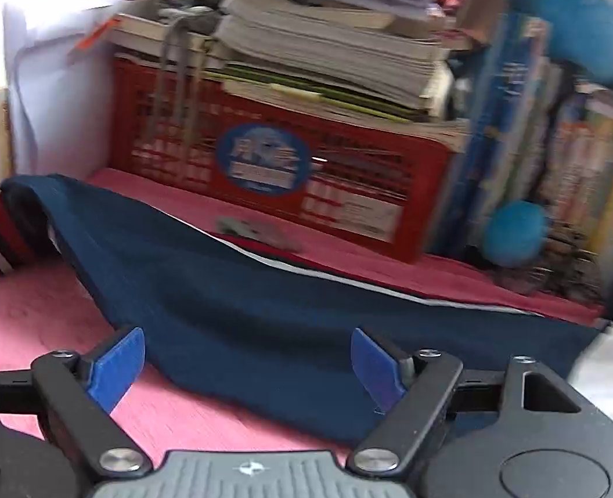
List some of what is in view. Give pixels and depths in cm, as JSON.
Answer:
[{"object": "red crate", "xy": [281, 179], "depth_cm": 44.9}]

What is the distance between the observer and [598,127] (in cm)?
41.5

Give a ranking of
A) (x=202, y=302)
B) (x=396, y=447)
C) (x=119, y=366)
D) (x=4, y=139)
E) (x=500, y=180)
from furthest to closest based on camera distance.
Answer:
(x=500, y=180) > (x=4, y=139) > (x=202, y=302) > (x=119, y=366) > (x=396, y=447)

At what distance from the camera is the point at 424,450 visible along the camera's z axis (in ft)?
0.228

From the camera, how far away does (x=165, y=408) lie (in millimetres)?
206

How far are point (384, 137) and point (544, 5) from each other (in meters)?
0.244

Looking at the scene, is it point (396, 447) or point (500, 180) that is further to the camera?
point (500, 180)

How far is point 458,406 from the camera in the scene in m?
0.092

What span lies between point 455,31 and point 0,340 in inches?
17.84

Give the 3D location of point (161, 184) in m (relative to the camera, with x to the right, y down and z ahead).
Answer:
(-0.156, -0.070, 0.448)

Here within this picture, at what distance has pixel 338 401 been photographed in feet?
0.777

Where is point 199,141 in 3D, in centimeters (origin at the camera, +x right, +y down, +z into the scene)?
(-11.3, -11.5, 44.4)

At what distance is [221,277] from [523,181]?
340 millimetres

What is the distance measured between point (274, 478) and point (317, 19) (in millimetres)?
374

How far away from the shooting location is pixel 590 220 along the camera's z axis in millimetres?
471

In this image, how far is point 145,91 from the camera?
0.420m

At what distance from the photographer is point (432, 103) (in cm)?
34.3

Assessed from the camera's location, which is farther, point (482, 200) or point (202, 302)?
point (482, 200)
